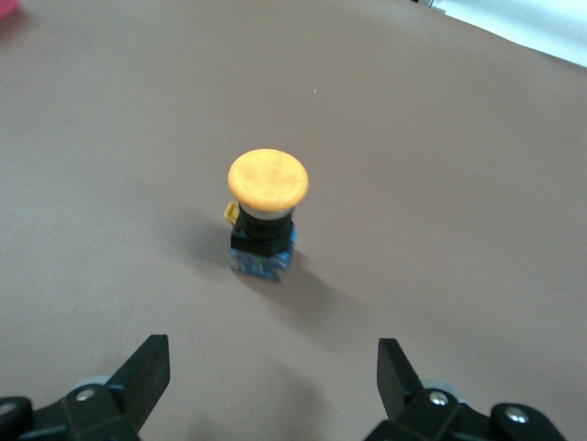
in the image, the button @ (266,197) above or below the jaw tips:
above
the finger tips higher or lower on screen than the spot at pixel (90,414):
higher
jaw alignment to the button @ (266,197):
0.2 inches to the left, then 2.9 inches up
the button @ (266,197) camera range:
6.7 inches
